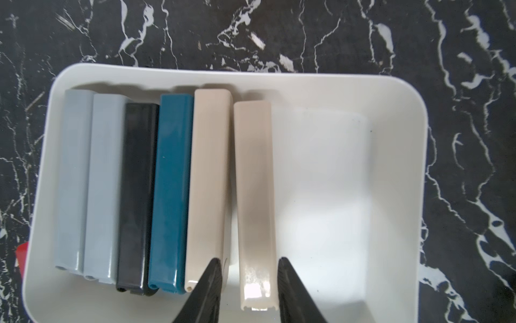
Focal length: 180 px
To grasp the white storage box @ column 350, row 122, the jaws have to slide right.
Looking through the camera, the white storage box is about 15.4 centimetres away.
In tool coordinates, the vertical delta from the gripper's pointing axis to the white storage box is 4.8 centimetres up.
